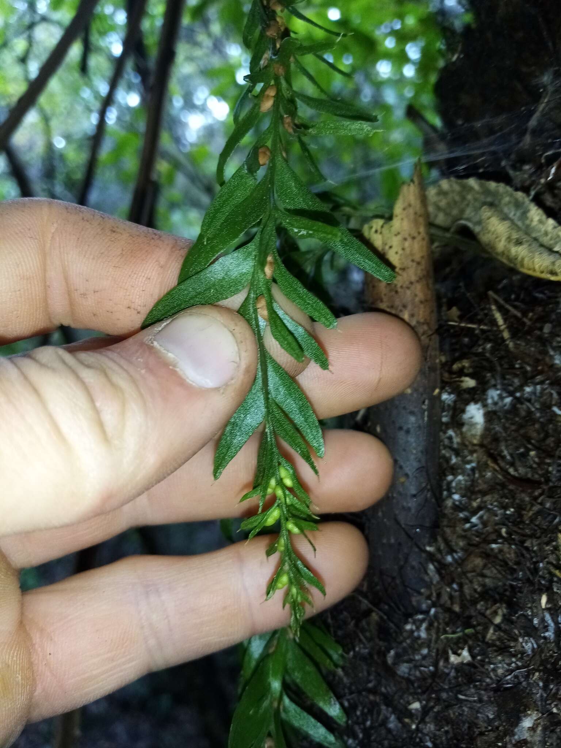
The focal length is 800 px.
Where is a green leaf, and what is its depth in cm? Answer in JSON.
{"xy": [208, 285], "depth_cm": 13.5}
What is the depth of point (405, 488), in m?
0.170
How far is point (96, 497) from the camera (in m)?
0.128
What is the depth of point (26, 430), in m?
0.122
